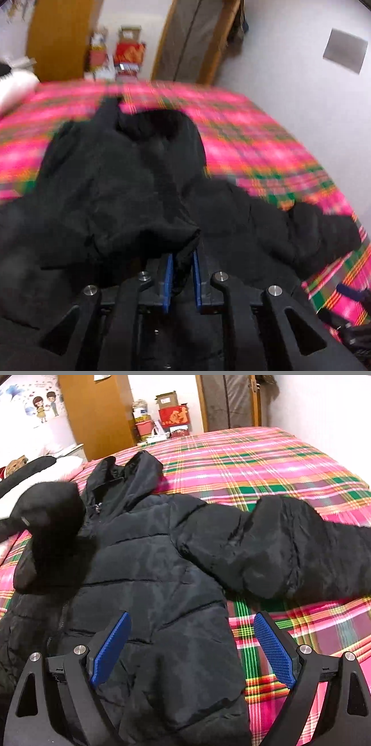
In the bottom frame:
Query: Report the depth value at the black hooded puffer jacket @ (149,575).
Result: 8.7 in
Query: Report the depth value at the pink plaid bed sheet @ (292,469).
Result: 15.2 in
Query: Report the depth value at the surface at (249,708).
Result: 4.8 in
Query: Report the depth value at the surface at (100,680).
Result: 2.4 in
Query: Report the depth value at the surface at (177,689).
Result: 4.8 in
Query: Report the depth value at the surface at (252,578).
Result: 6.8 in
